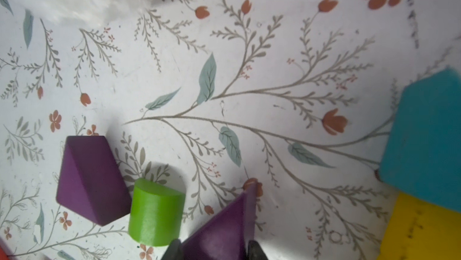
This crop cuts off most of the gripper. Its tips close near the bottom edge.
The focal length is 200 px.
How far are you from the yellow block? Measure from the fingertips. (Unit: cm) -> 8.6 cm.
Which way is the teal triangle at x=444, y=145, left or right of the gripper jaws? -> Right.
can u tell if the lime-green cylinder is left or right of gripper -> Left.
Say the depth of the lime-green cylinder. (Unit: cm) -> 12.0 cm.
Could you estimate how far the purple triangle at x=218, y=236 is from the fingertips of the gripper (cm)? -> 0.7 cm.
